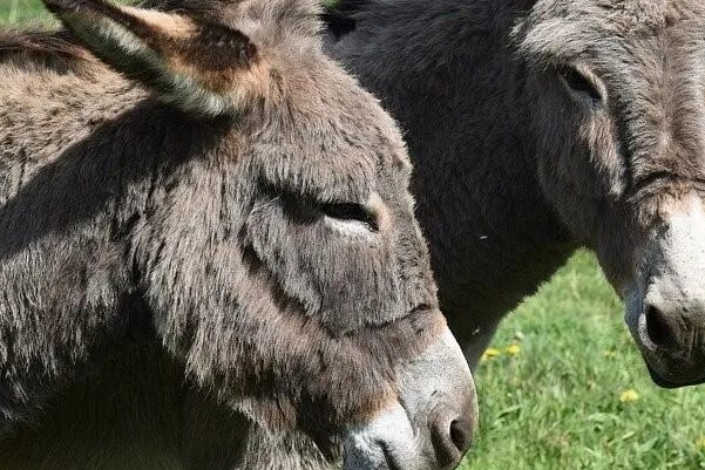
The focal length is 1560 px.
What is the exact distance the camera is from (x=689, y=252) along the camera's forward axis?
3.34 metres

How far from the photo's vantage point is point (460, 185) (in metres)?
3.97

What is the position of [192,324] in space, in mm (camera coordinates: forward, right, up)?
(3209, -320, -179)

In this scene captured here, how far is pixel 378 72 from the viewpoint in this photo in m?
4.13

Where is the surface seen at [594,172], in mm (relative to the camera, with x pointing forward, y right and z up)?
(3611, 563, 144)

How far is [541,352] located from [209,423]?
311 cm

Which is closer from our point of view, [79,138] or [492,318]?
[79,138]

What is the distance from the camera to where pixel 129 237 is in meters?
3.24

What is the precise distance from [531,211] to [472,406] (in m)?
0.92

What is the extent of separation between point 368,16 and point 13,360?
1.52m

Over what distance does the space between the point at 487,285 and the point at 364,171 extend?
3.01 ft

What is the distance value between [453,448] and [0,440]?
101 centimetres

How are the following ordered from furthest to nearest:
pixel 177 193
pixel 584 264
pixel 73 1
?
pixel 584 264
pixel 177 193
pixel 73 1

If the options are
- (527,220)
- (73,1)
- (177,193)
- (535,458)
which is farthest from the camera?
(535,458)

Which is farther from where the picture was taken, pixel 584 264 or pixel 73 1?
pixel 584 264

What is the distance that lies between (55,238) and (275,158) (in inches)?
19.3

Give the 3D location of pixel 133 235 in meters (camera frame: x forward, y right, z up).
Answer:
(3.23, -0.44, 0.00)

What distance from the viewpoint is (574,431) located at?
584 cm

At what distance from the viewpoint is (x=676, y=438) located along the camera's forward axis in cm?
558

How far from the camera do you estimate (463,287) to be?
3.99m

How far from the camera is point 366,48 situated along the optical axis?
13.8 ft

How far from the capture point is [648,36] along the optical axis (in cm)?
360

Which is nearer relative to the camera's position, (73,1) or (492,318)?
(73,1)
